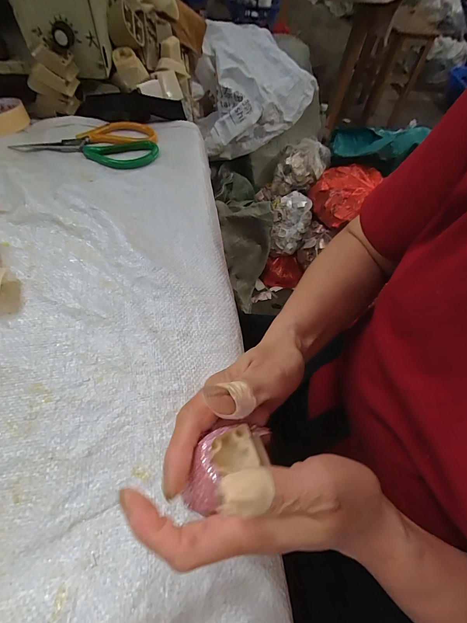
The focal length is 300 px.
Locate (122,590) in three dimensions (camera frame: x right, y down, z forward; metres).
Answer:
(-0.069, 0.172, 0.178)

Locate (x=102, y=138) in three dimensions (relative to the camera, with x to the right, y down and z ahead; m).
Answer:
(-0.191, -0.249, 0.445)

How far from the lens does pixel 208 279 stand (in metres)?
0.33

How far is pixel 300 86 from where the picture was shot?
112.7cm

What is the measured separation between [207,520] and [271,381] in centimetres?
7.8

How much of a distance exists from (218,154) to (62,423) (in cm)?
113.4

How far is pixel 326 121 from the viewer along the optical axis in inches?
62.34

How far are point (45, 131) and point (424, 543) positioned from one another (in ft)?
1.99

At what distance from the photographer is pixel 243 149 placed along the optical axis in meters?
1.18

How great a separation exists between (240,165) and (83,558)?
1.27 meters

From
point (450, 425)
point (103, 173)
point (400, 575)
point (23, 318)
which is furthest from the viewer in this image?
point (103, 173)

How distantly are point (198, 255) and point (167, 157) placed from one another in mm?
193

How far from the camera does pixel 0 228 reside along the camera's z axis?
343 millimetres

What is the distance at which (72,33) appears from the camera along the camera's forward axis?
421mm

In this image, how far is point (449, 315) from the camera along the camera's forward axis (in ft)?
0.68

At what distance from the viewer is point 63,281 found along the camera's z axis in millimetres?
310

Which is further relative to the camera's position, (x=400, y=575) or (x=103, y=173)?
(x=103, y=173)

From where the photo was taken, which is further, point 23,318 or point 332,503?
point 23,318

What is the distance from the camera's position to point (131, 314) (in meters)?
0.30

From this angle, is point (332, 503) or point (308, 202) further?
point (308, 202)

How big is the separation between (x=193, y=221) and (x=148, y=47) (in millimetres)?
391

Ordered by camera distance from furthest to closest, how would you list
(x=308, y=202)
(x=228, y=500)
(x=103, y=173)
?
1. (x=308, y=202)
2. (x=103, y=173)
3. (x=228, y=500)

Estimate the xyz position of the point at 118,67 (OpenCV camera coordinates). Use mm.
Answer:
(-185, -389, 497)
